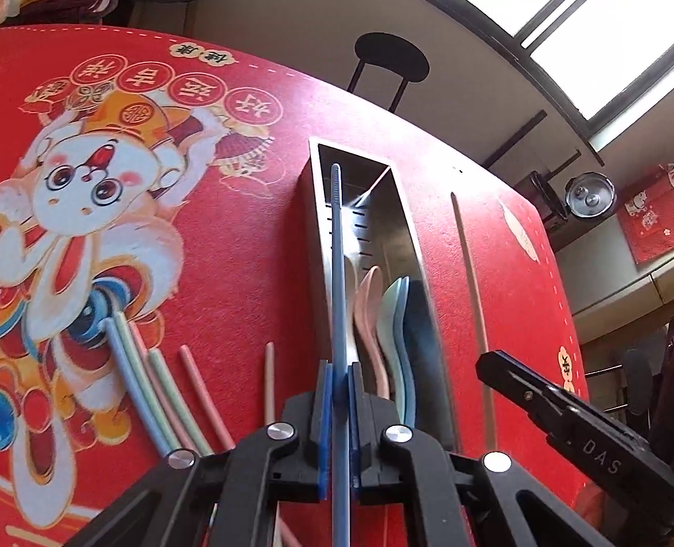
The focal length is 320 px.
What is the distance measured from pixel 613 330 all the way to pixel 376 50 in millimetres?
2100

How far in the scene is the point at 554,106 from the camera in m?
1.02

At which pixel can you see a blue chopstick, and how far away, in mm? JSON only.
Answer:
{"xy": [338, 306], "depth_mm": 137}

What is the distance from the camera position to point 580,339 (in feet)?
5.23

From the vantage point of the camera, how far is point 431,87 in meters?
1.07

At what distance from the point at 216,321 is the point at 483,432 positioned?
263 millimetres

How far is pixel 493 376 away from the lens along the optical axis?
0.16 meters

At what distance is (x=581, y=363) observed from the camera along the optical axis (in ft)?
1.40

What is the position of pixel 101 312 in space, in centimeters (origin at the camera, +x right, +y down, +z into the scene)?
(-15.4, 2.3, 16.8)

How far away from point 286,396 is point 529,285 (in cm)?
41.1

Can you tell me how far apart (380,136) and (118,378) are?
1.360ft

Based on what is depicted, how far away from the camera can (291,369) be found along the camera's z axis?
0.703ft

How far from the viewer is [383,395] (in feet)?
0.70

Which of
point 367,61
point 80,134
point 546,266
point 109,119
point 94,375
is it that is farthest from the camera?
point 367,61

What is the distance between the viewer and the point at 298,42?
92.3 centimetres

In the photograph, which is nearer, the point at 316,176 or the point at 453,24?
the point at 316,176

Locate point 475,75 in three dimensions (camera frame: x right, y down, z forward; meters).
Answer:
(0.530, -0.771, 0.987)

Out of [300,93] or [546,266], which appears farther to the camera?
[546,266]
